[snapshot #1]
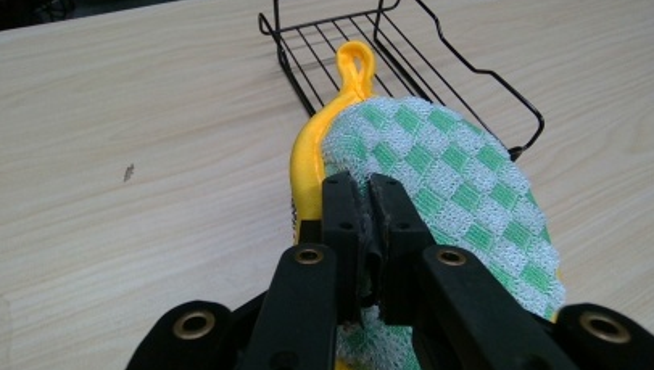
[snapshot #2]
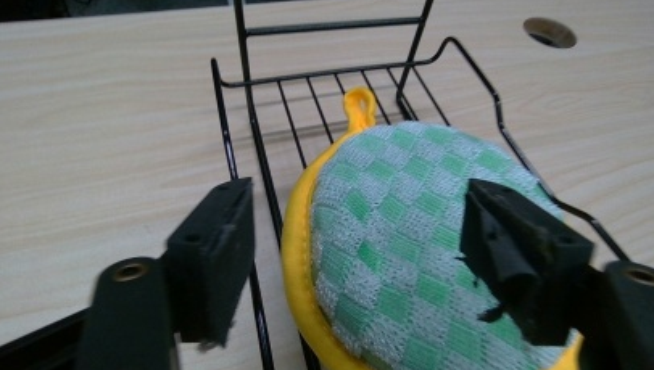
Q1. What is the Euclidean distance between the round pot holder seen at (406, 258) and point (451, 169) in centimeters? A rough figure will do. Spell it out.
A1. four centimetres

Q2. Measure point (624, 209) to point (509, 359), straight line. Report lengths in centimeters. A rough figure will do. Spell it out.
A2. eighteen centimetres

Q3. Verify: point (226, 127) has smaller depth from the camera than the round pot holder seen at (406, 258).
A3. no

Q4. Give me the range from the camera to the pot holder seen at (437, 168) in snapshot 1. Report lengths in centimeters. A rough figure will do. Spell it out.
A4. fifteen centimetres

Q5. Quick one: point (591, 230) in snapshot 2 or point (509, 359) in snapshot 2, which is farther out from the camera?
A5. point (591, 230) in snapshot 2

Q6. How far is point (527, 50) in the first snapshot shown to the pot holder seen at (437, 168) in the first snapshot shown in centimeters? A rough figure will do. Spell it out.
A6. thirty-two centimetres

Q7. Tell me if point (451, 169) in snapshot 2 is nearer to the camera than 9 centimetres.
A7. no

